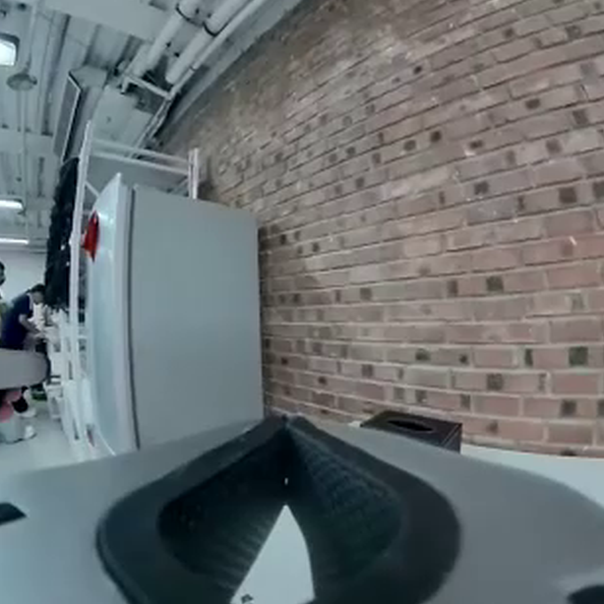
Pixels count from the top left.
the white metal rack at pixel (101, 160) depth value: 129.4 centimetres
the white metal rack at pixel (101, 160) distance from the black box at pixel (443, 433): 171.8 centimetres
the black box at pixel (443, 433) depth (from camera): 53.4 centimetres
